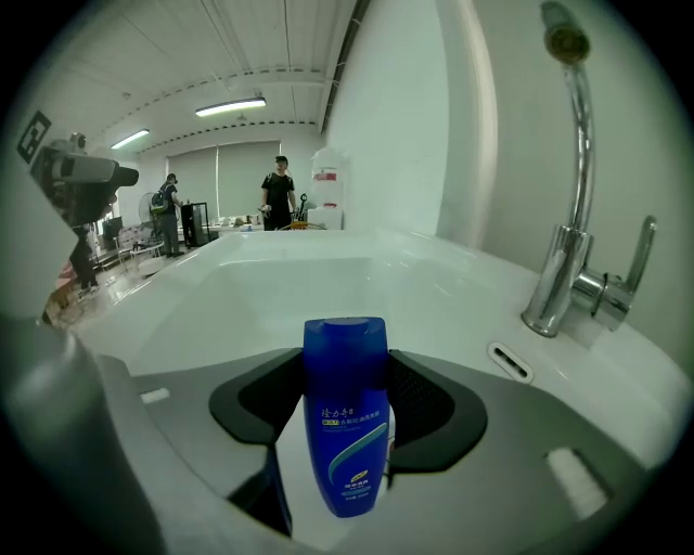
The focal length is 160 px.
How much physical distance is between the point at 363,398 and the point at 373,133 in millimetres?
898

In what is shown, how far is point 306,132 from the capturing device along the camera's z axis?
10.106ft

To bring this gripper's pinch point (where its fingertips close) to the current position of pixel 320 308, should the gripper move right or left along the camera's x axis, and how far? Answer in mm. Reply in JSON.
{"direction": "left", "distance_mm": 50}

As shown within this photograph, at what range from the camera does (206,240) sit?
10.763 ft

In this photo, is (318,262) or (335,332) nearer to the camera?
(335,332)

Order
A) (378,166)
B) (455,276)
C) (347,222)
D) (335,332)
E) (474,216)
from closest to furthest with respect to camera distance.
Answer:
(335,332)
(455,276)
(474,216)
(378,166)
(347,222)

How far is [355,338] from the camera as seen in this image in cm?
8.0

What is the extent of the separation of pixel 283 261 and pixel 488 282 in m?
0.341

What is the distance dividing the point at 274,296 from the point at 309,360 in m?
0.248

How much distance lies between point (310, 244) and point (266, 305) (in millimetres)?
178

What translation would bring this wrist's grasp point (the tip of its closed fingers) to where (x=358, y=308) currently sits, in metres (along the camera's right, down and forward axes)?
(0.027, 0.028, 0.237)

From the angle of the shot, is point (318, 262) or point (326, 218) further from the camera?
point (326, 218)

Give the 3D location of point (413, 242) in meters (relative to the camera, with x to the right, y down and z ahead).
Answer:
(0.155, -0.068, 0.373)

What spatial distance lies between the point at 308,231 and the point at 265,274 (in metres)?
0.225

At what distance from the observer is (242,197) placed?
3549 millimetres

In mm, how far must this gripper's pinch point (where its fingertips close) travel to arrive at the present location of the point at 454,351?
148

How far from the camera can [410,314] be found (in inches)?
9.55

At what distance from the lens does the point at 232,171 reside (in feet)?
10.593

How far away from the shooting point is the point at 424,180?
1.160 ft

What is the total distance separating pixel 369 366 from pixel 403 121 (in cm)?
62.4

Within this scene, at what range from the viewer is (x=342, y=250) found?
37.1 cm

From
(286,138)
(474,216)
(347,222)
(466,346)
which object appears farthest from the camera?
(286,138)

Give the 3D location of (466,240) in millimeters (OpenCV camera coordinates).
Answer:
(292, -76, 352)

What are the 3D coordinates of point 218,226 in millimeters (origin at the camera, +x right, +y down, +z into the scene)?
(-3469, -1188, 3617)

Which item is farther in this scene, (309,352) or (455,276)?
(455,276)

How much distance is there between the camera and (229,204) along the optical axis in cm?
354.3

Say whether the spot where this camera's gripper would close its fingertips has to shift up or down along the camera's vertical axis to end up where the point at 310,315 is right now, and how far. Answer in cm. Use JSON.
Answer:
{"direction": "down", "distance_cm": 3.8}
